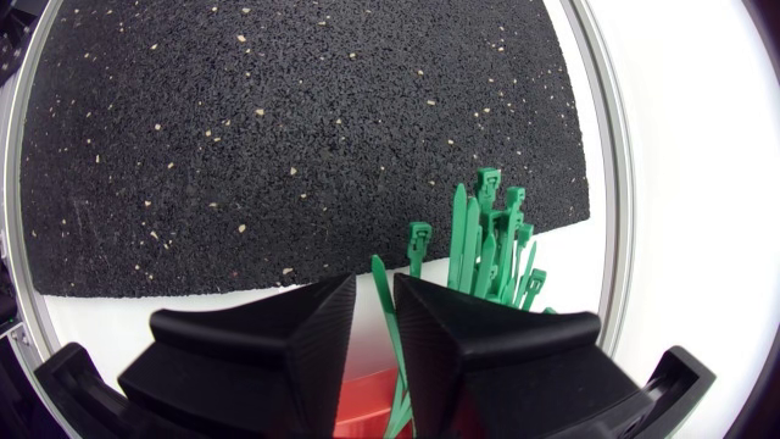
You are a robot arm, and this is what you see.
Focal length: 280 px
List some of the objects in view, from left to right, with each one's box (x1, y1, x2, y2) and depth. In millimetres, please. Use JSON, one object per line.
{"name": "black speckled rubber mat", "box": [21, 0, 589, 296], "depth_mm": 140}
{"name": "red plastic container", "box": [334, 368, 412, 438], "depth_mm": 124}

